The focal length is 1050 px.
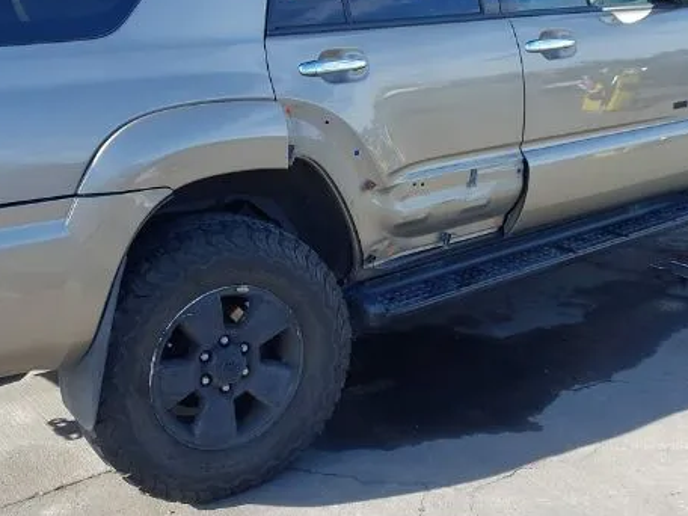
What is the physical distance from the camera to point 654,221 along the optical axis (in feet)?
15.0

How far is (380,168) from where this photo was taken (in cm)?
349

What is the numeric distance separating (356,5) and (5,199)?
1391 mm

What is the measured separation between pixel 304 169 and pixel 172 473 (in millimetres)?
1036

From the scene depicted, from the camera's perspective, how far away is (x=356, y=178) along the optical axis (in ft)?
11.3

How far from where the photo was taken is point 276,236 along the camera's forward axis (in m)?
3.29

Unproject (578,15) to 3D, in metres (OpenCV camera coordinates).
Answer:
(0.90, -0.93, 4.06)

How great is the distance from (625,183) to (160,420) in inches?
89.7

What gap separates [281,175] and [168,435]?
0.89 m

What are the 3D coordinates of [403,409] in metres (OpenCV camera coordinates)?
(0.22, 0.57, 3.97)

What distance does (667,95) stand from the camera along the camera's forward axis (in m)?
4.40

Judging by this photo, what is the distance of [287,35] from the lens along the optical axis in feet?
10.7

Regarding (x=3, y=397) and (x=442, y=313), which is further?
(x=442, y=313)

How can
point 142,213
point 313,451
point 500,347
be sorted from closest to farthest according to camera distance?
point 142,213 < point 313,451 < point 500,347

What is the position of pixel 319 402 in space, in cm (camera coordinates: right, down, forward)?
(-8, 47, 346)

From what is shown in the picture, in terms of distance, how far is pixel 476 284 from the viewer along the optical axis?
3.81 metres

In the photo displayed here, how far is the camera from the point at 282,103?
10.5 ft

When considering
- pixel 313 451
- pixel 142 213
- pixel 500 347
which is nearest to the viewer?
pixel 142 213

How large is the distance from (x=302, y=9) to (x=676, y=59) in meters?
1.84

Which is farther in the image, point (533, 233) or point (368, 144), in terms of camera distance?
point (533, 233)

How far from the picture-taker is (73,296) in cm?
289

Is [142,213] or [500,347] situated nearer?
[142,213]

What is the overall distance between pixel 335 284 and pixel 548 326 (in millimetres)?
1617
